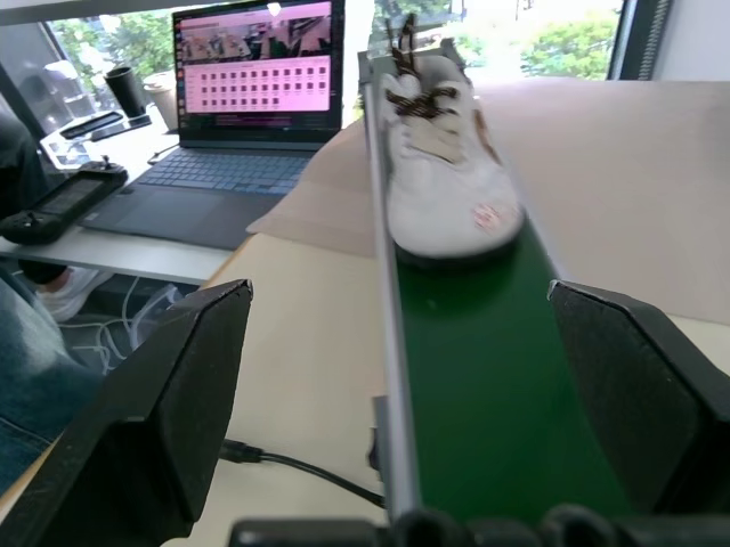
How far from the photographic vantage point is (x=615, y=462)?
0.079 metres

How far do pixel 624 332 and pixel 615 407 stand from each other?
1.4cm

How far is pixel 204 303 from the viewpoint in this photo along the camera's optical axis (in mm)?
83

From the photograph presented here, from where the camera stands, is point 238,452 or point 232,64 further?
point 232,64

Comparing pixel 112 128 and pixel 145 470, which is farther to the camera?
pixel 112 128

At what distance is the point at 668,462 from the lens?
2.58 inches

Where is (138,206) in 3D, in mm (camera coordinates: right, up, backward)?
(-351, 106, -698)

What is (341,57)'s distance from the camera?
2.220ft

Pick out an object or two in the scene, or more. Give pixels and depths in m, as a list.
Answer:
- shoe [445, 160]: 0.216 m

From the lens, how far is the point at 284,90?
743 mm

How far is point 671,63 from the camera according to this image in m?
0.799

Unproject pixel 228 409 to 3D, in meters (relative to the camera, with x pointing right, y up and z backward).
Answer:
(-0.026, -0.026, -0.086)

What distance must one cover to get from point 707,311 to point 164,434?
304 mm

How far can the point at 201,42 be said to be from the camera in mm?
772

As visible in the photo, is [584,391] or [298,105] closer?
[584,391]

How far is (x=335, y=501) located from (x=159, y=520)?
0.516 ft

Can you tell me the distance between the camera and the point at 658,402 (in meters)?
0.068

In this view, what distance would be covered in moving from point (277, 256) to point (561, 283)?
11.50 inches
